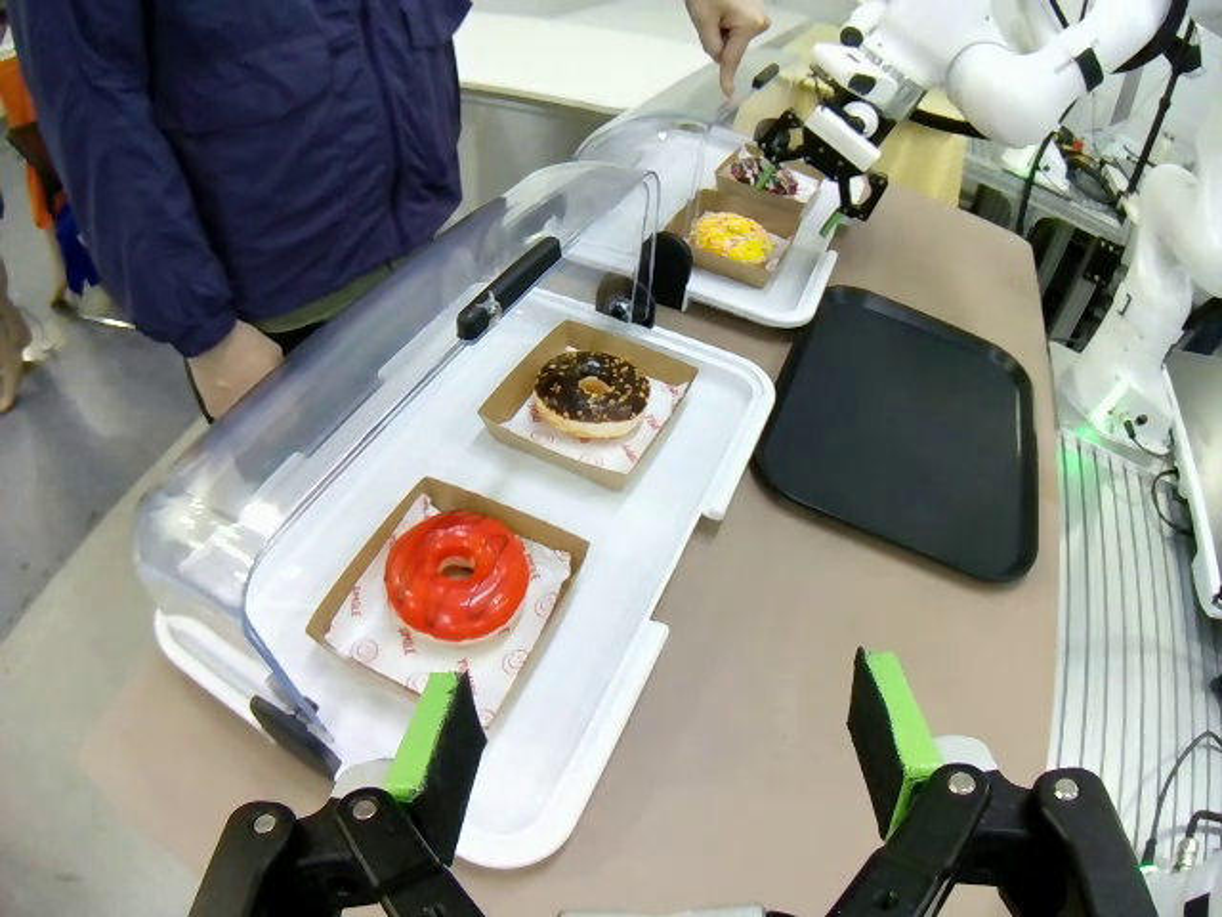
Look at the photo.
<question>Jaw opening for the donut at pixel (455, 568)? No need to be exact. Tell me briefly.</question>
<answer>Maybe 90 mm.</answer>
<question>Which of these two is further from the camera: the donut at pixel (455, 568), the shallow brown cardboard holder at pixel (566, 335)? Answer in a sentence.</question>
<answer>The shallow brown cardboard holder is farther.</answer>
<question>From where this photo was taken, how far away is the black tray at pixel (902, 428)? No need to be exact. Tell me briefly.</question>
<answer>603 mm.</answer>
